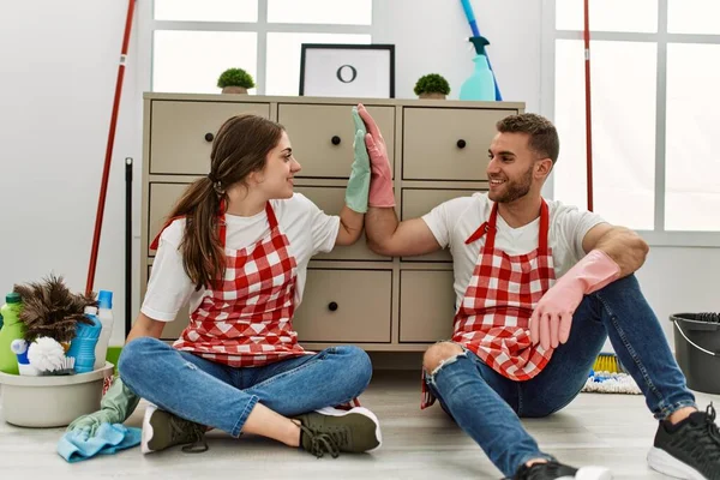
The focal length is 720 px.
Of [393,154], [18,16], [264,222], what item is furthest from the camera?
[18,16]

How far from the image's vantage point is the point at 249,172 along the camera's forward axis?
1812 millimetres

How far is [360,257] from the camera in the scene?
7.37 feet

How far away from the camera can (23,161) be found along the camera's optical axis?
275cm

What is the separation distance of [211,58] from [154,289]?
1365 millimetres

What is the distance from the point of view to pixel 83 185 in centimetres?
276

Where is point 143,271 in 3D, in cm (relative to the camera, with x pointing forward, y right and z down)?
(221, -66, 10)

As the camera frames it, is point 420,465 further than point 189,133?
No

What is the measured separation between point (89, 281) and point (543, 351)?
1577 millimetres

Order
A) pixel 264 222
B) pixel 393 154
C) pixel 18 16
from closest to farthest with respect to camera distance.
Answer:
pixel 264 222
pixel 393 154
pixel 18 16

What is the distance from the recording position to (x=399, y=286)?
227 cm

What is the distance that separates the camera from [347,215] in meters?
2.08

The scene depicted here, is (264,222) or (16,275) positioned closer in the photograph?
(264,222)

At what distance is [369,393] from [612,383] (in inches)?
31.6

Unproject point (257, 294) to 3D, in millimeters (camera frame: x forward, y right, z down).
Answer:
(1823, -259, 138)

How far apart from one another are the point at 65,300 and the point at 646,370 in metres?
1.39

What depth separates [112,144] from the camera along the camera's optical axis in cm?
258

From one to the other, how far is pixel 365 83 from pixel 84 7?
3.68ft

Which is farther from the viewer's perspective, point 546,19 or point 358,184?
point 546,19

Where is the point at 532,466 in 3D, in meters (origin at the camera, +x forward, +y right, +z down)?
(1.24, 0.30, 0.39)

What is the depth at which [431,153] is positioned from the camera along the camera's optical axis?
2.26 metres

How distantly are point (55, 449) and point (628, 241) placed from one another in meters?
1.38

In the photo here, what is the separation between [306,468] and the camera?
1.49 meters
